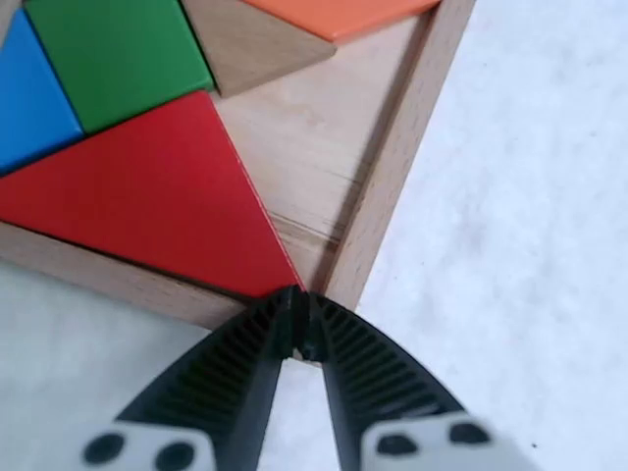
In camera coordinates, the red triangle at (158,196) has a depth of five inches.
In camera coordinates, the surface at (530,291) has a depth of six inches.
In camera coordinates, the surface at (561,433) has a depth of six inches.
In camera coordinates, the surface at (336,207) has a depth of five inches.
